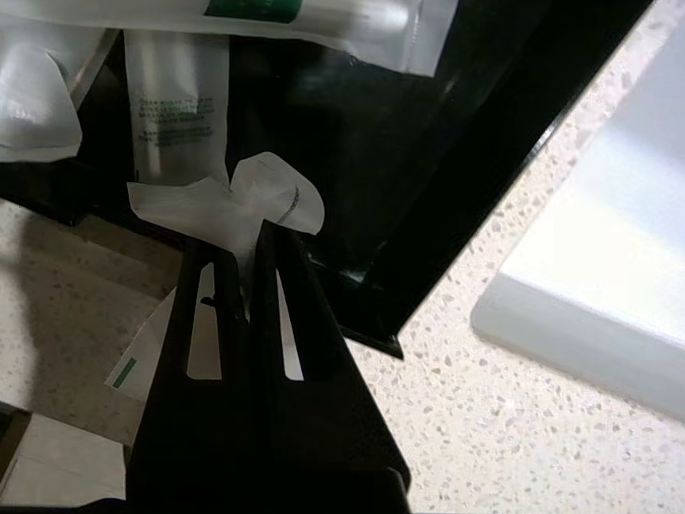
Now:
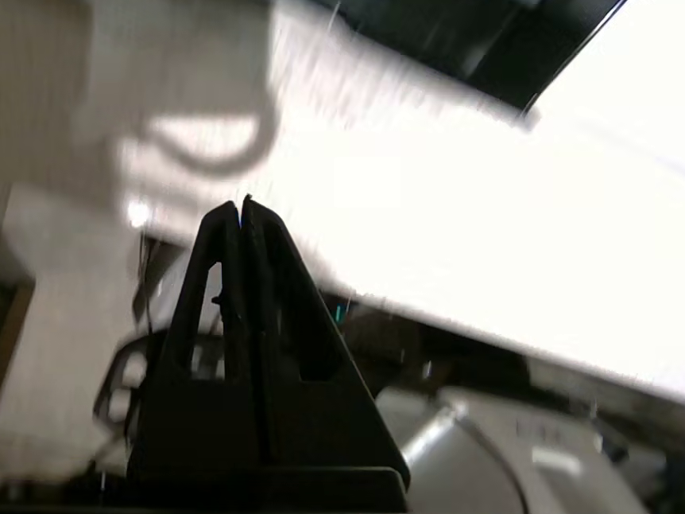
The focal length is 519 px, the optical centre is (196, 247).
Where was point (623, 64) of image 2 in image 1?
[536, 271]
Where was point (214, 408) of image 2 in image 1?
on the gripper
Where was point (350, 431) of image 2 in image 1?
on the gripper
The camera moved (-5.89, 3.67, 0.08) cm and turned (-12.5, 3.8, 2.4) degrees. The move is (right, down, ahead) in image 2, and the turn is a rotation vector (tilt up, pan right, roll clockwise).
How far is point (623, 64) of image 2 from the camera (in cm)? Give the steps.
Match in image 1: (536, 271)
Lens distortion: small
Corrected for the turn = (536, 271) rotated by (12.5, -3.8, -2.4) degrees = (492, 145)
Parallax in x = 492 - 623 = -131 px
Pixels from centre = 492 - 196 = 296 px
Depth = (focal length * move right - pixels from centre * move ahead) / parallax = (519 * (-5.89) - 296 * 0.08) / (-131) = (-3056.91 - 23.68) / (-131) = -3080.59 / (-131) = 23.5 cm
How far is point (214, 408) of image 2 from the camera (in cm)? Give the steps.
Match in image 1: it moves with the camera, so can't triangulate
Depth ~ 7.8 cm
